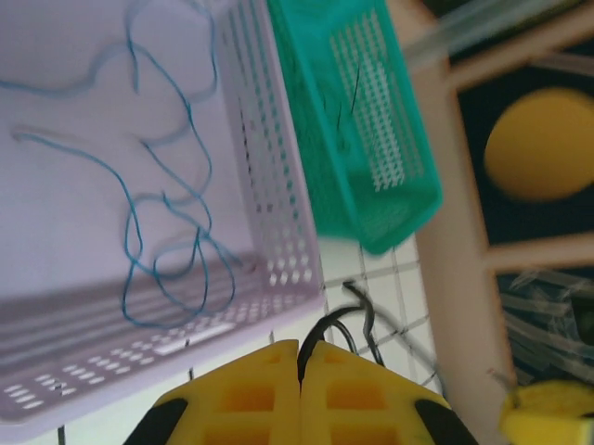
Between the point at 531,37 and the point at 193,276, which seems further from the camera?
the point at 531,37

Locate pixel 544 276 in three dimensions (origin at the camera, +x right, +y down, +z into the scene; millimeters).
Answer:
(418, 88, 610)

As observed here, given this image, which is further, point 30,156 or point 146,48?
point 146,48

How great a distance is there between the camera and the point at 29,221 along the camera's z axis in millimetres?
249

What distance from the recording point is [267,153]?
36.8 cm

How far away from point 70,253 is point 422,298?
0.583 m

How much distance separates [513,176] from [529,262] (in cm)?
15.2

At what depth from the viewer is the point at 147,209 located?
0.314 meters

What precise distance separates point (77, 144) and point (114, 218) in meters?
0.063

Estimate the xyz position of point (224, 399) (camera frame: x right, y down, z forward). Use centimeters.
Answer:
(-1.4, 3.3, 7.0)

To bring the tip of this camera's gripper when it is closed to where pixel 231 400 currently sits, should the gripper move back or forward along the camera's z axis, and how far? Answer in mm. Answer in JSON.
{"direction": "back", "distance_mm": 21}

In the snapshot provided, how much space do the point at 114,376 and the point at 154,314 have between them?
9.8 centimetres

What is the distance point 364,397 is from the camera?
2.85 inches

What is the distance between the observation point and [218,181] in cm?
37.4

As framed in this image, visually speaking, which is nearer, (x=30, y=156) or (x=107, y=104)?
(x=30, y=156)

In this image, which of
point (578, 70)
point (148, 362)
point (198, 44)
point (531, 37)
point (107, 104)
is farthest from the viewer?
point (531, 37)

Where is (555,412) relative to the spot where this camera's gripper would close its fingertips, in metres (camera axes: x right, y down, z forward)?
(0.140, 0.068, 0.104)

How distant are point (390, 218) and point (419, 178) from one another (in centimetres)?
11.6

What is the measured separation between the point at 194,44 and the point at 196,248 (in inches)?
8.53

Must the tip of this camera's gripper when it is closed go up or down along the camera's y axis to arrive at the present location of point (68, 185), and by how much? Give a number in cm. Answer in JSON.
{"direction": "up", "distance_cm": 6.3}

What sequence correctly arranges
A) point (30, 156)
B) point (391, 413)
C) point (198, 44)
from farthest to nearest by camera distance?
point (198, 44) > point (30, 156) > point (391, 413)

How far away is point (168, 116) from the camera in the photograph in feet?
1.131

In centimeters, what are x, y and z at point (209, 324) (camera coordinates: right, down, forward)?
(-6.9, 8.0, 29.4)

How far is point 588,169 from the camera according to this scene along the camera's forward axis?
0.570 m

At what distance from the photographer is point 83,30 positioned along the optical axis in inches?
11.81

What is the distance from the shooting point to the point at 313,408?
0.062m

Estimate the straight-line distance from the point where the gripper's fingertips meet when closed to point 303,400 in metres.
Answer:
0.029
